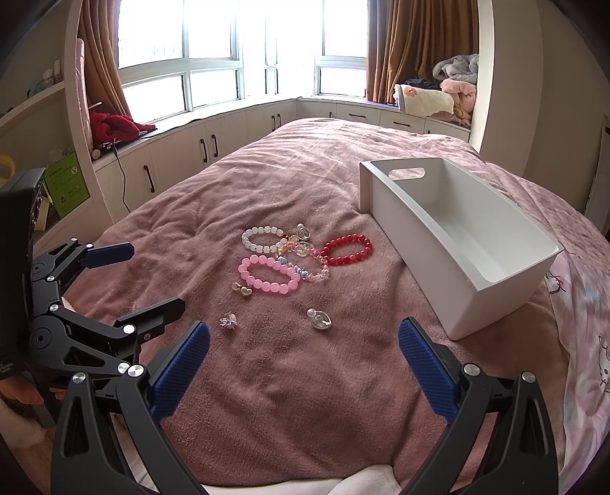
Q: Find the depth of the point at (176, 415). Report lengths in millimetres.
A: 163mm
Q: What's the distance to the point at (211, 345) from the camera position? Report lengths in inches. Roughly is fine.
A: 9in
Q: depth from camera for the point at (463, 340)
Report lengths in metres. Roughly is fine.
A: 0.20m
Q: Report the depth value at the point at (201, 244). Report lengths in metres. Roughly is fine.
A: 0.34m
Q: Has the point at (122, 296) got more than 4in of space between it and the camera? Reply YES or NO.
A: YES
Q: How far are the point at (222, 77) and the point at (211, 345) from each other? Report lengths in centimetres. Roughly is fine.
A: 229cm
